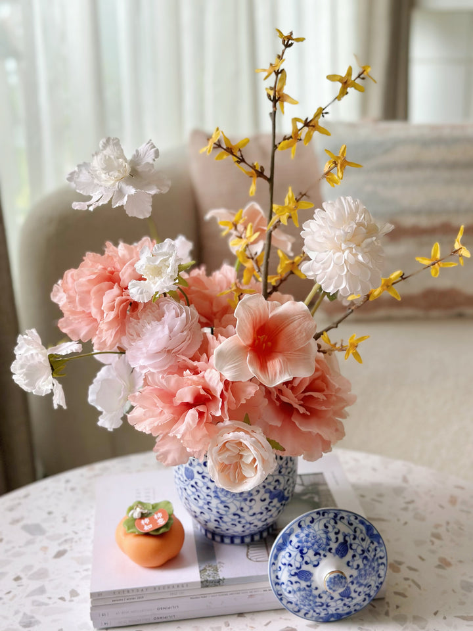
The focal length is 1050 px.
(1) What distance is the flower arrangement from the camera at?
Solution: Roughly 115.8 cm.
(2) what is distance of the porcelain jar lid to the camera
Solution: Roughly 111.8 cm.
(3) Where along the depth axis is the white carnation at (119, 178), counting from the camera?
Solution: Roughly 108.7 cm.
